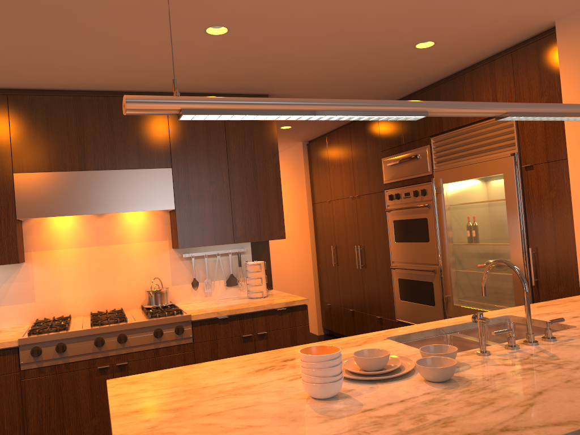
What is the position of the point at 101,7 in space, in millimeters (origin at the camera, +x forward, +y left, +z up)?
(2401, 900, 1006)

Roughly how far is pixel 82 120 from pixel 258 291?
1.84 metres

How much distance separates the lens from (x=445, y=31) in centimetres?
310

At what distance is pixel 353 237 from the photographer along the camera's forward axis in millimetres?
5717

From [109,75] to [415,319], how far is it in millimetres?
3326

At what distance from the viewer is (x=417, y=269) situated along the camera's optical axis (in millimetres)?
4551

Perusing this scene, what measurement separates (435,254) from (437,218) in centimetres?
34

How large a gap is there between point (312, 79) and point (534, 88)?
156 cm

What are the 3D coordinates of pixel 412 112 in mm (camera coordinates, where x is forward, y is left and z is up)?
(1785, -436, 373)

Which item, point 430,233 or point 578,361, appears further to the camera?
point 430,233

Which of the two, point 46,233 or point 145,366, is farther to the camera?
point 46,233

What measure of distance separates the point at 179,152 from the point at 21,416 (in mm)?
2060

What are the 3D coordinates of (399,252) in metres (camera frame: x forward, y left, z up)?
(4.87, -1.06, -0.34)

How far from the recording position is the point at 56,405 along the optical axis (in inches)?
125

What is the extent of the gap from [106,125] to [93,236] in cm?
87

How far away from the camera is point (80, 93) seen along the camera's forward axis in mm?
3673

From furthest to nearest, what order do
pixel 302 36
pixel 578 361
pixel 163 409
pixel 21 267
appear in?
pixel 21 267, pixel 302 36, pixel 578 361, pixel 163 409

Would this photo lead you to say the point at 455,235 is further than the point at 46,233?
Yes

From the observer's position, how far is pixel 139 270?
4.02 metres

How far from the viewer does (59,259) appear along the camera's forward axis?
3812 mm

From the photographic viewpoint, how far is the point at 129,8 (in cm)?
244

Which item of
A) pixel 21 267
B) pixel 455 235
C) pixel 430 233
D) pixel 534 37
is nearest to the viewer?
pixel 534 37

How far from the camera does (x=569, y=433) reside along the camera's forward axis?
1223mm
